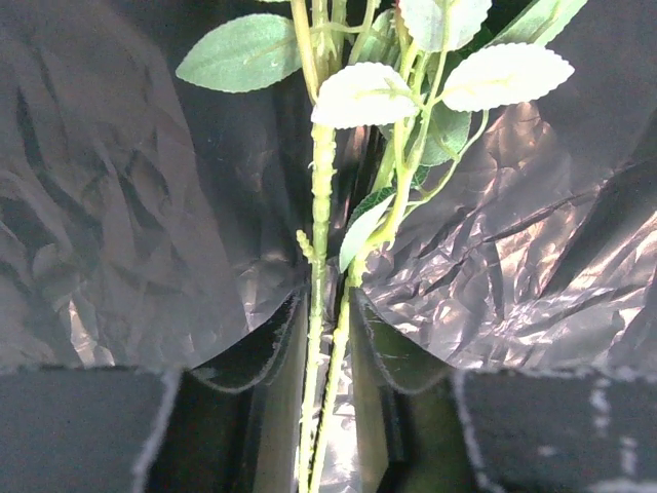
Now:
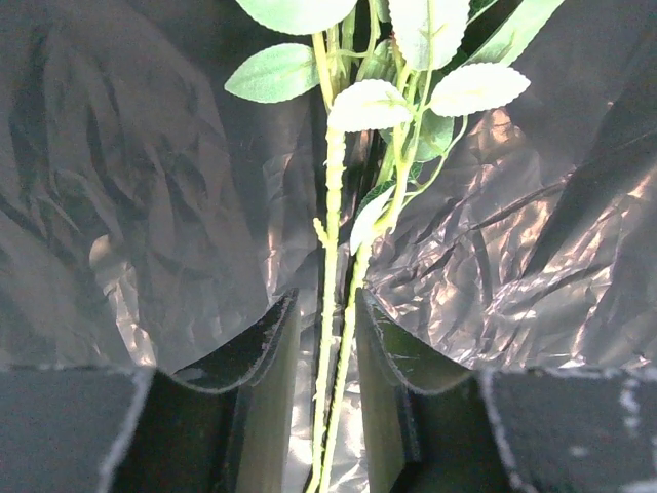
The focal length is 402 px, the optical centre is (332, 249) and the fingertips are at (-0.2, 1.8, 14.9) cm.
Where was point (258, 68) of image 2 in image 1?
[220, 47]
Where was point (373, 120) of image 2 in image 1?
[368, 116]
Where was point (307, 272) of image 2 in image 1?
[291, 288]
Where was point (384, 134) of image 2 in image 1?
[383, 129]
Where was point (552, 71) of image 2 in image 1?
[596, 54]
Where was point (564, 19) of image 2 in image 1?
out of view
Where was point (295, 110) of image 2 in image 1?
[273, 97]
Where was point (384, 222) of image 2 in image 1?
[380, 236]
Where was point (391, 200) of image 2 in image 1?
[390, 210]
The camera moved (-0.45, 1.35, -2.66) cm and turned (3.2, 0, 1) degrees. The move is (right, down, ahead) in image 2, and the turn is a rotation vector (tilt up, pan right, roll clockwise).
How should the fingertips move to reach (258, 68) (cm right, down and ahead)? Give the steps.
Same point in image 1: (220, 47)
Lens distortion: small
Corrected for the turn = (220, 47) rotated by (-3.2, 0, -1) degrees = (220, 76)
Parallax in x = 220 − 258 = -38 px
Pixels from centre = 220 − 332 = -112 px
Depth = (focal length × move right − pixels from centre × move ahead) ÷ parallax = (402 × (-0.45) − (-112) × (-2.66)) ÷ (-38) = (-180.9 − 297.92) ÷ (-38) = -478.82 ÷ (-38) = 12.6 cm
Right of the camera = (x − centre x) × depth ÷ focal length = (258 − 332) × 12.6 ÷ 402 = -2.3 cm
Down from the camera = (y − centre y) × depth ÷ focal length = (68 − 249) × 12.6 ÷ 402 = -5.7 cm
From the fingertips = (right, down, depth) − fingertips = (-2.3, -5.7, 12.6) − (-0.2, 1.8, 14.9) = (-2.1, -7.5, -2.3) cm
Between the fingers? no
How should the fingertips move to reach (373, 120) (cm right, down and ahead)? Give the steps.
Same point in image 1: (368, 116)
Lens distortion: small
Corrected for the turn = (368, 116) rotated by (-3.2, 0, -1) degrees = (365, 140)
Parallax in y = 140 − 120 = 20 px
Pixels from centre = 140 − 249 = -109 px
Depth = (focal length × move down − pixels from centre × move ahead) ÷ parallax = (402 × 1.35 − (-109) × (-2.66)) ÷ 20 = (542.7 − 289.94) ÷ 20 = 252.76 ÷ 20 = 12.6 cm
Right of the camera = (x − centre x) × depth ÷ focal length = (373 − 332) × 12.6 ÷ 402 = 1.3 cm
Down from the camera = (y − centre y) × depth ÷ focal length = (120 − 249) × 12.6 ÷ 402 = -4.0 cm
From the fingertips = (right, down, depth) − fingertips = (1.3, -4.0, 12.6) − (-0.2, 1.8, 14.9) = (1.5, -5.8, -2.3) cm
Between the fingers? no
